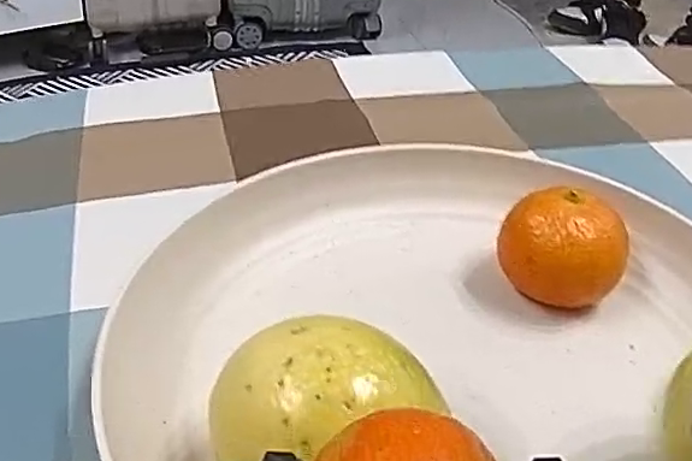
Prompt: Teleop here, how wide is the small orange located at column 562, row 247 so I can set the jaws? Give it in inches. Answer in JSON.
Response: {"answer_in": 2.0}

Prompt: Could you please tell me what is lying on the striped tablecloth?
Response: The tablecloth is actually checked rather than striped, and a plate of fruit is on it.

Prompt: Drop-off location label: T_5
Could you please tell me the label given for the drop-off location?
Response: The drop-off location is labelled T_5.

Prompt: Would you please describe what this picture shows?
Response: A pale round plate holding orange and yellow-green fruits sits on a checked tablecloth, with wheeled luggage partly visible in the background.

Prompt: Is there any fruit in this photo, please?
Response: Yes, there is.

